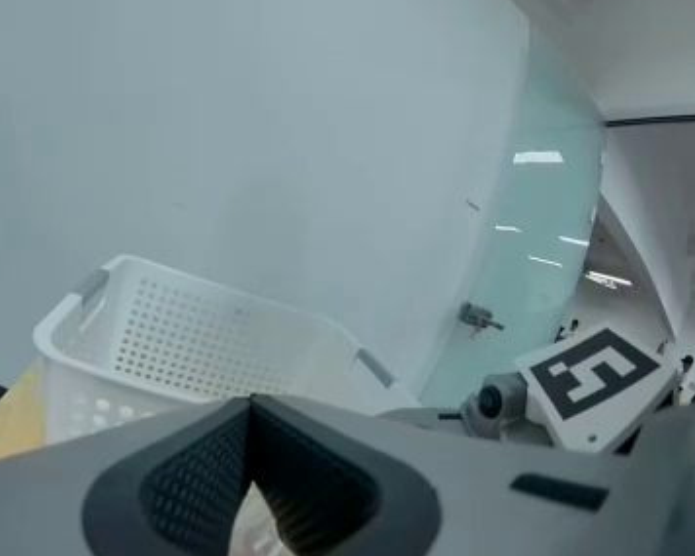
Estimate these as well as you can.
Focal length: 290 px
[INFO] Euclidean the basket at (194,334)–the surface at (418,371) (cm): 116.7
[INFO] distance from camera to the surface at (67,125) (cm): 54.0
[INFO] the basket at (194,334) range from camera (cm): 39.4
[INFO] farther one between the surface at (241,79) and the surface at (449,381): surface at (449,381)
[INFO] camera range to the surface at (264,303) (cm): 44.1
